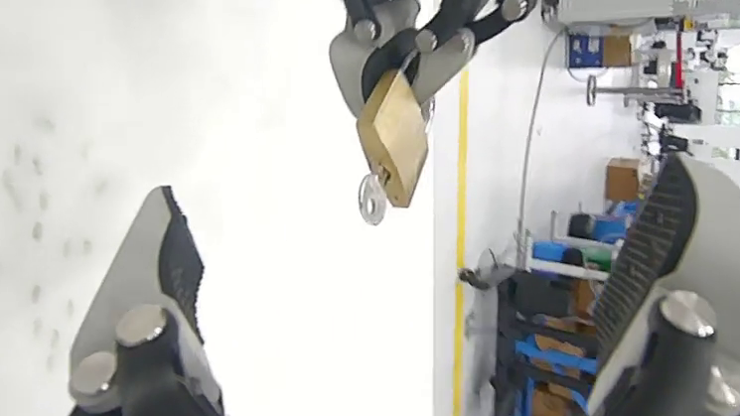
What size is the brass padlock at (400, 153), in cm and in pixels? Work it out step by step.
Actual size ≈ 4.2 cm
Endpoints: (377, 84), (413, 192)
Apparent size = √((413 - 377)² + (192 - 84)²) = 114 px
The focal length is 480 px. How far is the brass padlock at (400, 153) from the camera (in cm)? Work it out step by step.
Distance from the camera = focal length × actual size / apparent size = 480 × 4.2 / 114 = 17.7 cm
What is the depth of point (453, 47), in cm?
17.4
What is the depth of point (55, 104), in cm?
21.6
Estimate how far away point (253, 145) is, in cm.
31.3
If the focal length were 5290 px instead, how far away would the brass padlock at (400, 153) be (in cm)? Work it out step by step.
Distance from the camera = focal length × actual size / apparent size = 5290 × 4.2 / 114 = 194.9 cm
